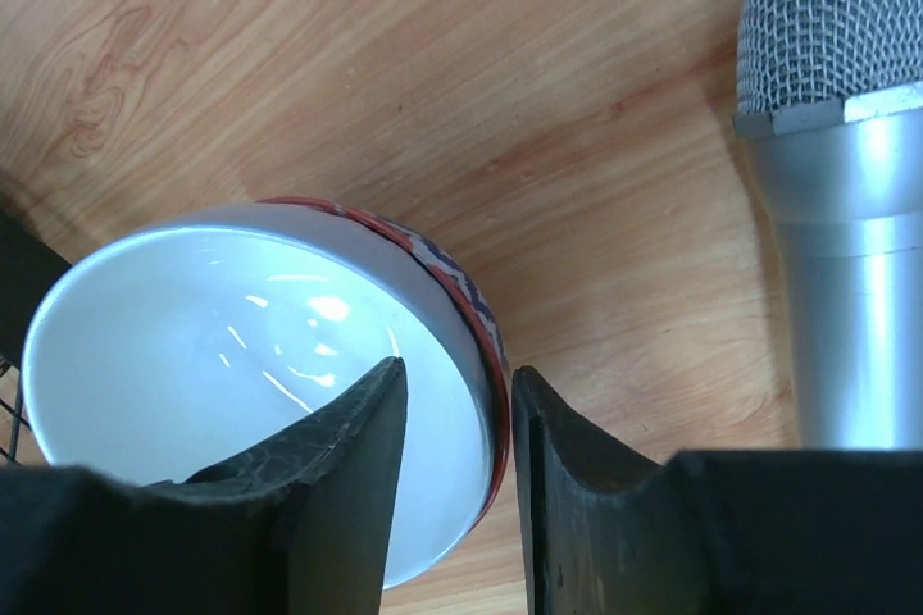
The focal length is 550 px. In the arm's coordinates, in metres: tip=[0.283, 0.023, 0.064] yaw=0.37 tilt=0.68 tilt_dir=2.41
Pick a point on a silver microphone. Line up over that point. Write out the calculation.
Silver microphone: pixel (871, 73)
Where the gripper would land: (513, 317)
Gap right in the picture ≈ 0.085 m
Gap up in the picture ≈ 0.071 m
Picture right, in the arm's axes = (cos(yaw), sin(yaw)) = (cos(0.37), sin(0.37)) = (0.932, 0.362)
Picture up, in the arm's axes = (-sin(yaw), cos(yaw)) = (-0.362, 0.932)
Move = gap right × picture right + gap up × picture up = 0.085 × (0.932, 0.362) + 0.071 × (-0.362, 0.932) = (0.054, 0.097) m
Goal = tip + move = (0.283, 0.023) + (0.054, 0.097) = (0.337, 0.120) m
Distance to move = √(0.054² + 0.097²) = 0.111 m
Lined up already (within 0.02 m)? 0.111 ≥ 0.02, so no
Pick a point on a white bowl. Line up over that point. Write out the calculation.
White bowl: pixel (214, 326)
Where the gripper would land: (513, 317)
Gap right in the picture ≈ -0.079 m
Gap up in the picture ≈ 0.006 m
Picture right, in the arm's axes = (cos(yaw), sin(yaw)) = (cos(0.37), sin(0.37)) = (0.932, 0.362)
Picture up, in the arm's axes = (-sin(yaw), cos(yaw)) = (-0.362, 0.932)
Move = gap right × picture right + gap up × picture up = -0.079 × (0.932, 0.362) + 0.006 × (-0.362, 0.932) = (-0.076, -0.023) m
Goal = tip + move = (0.283, 0.023) + (-0.076, -0.023) = (0.207, 0.000) m
Distance to move = √((-0.076)² + (-0.023)²) = 0.079 m
Lined up already (within 0.02 m)? 0.079 ≥ 0.02, so no
